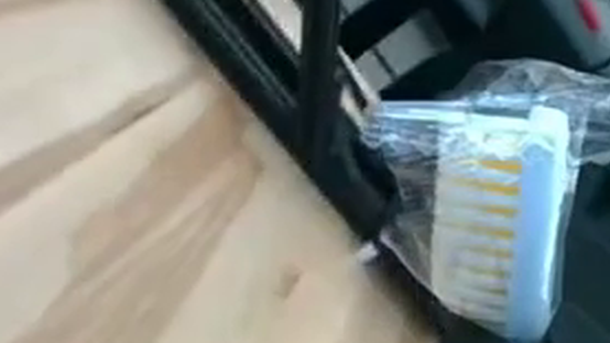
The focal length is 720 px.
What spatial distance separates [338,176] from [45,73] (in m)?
0.203

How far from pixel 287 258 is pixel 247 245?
0.032m

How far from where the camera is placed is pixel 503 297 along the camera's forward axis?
8.9 cm

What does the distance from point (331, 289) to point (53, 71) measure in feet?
0.670

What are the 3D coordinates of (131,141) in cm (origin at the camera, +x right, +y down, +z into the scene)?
(-9.0, -1.5, 41.1)

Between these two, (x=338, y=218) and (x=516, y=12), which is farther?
(x=516, y=12)

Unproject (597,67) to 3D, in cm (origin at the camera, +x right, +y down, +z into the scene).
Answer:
(36.3, -13.2, 84.5)

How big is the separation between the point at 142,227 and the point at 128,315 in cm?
5.1

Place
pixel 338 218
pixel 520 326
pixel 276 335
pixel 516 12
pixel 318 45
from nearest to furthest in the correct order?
pixel 520 326
pixel 276 335
pixel 318 45
pixel 338 218
pixel 516 12

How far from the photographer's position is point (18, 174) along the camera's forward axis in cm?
35.1

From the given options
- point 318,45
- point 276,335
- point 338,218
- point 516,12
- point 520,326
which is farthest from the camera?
point 516,12

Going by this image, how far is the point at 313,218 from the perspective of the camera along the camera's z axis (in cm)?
49.4

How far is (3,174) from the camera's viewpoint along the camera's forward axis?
34.6 centimetres

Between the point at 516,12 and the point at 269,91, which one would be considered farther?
the point at 516,12

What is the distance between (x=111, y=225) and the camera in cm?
37.2

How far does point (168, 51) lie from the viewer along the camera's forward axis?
0.475 metres

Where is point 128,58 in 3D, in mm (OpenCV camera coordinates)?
(-98, -65, 444)

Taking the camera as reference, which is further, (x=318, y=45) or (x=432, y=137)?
(x=318, y=45)

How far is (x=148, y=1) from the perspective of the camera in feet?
1.594

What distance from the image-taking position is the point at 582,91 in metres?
0.110

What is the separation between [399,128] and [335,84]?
0.392m

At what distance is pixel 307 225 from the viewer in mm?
487

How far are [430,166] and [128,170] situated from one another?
31.5cm
